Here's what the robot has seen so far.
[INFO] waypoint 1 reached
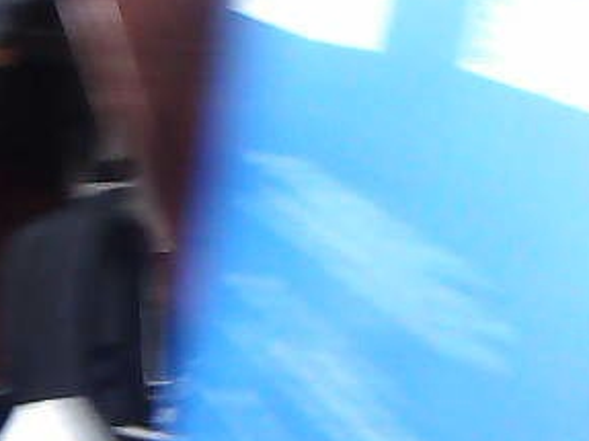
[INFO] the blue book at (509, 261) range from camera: 15.8 cm
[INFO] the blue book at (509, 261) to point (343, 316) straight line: 5.5 cm
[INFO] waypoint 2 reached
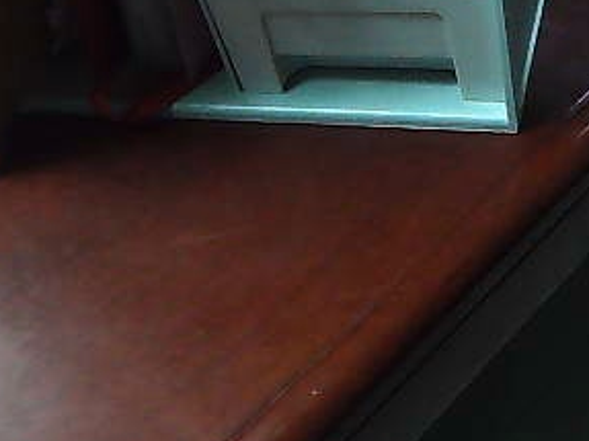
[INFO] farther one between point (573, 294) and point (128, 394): point (573, 294)
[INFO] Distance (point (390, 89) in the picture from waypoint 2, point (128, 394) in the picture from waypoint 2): 14.9 cm
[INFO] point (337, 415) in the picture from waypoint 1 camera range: 20.6 cm
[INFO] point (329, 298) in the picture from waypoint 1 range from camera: 21.0 cm
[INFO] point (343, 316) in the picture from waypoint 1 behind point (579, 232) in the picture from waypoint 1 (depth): 6.1 cm
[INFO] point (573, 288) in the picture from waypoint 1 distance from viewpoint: 14.6 cm
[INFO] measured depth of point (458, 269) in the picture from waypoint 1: 17.0 cm
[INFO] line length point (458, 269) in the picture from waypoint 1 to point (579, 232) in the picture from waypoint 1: 3.1 cm
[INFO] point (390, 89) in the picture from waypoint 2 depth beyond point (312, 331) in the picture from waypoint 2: 5.4 cm
